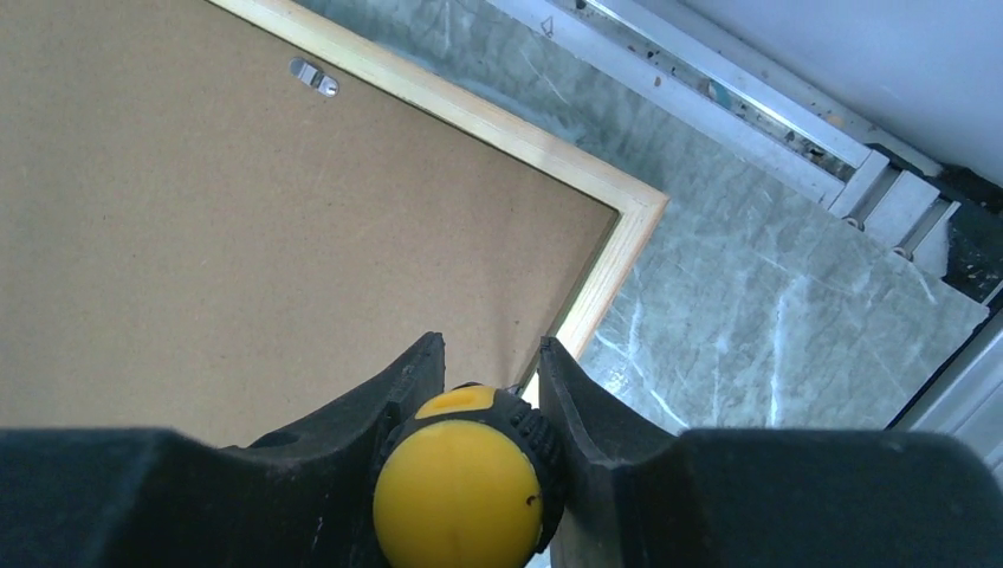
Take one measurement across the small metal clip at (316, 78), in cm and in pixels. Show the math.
Real span ≈ 2.5 cm
Edges: (290, 61), (336, 92)
Span in pixels = √((336 - 290)² + (92 - 61)²) = 55 px
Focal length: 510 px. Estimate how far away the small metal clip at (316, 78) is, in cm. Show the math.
Depth = focal length · real span / span in pixels = 510 · 2.5 / 55 = 23.2 cm
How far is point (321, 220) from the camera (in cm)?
24.4
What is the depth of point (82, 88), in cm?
24.5
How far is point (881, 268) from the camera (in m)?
0.24
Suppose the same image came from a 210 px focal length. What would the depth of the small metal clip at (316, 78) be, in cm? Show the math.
Depth = focal length · real span / span in pixels = 210 · 2.5 / 55 = 9.5 cm
